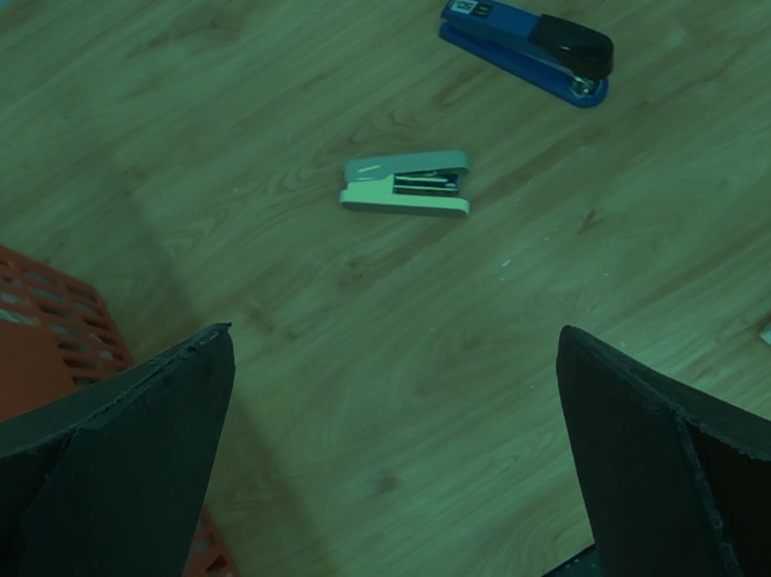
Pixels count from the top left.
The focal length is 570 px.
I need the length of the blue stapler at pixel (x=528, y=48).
about 146 mm
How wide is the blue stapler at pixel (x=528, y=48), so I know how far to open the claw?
about 54 mm
